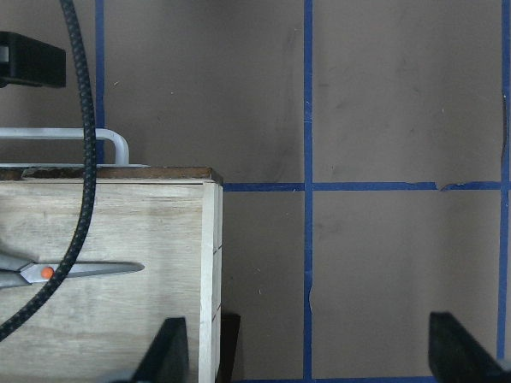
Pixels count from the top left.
| jaw tips to the scissors forward along the gripper's pointing direction | 179 millimeters |
| required lateral move for the scissors | Left |
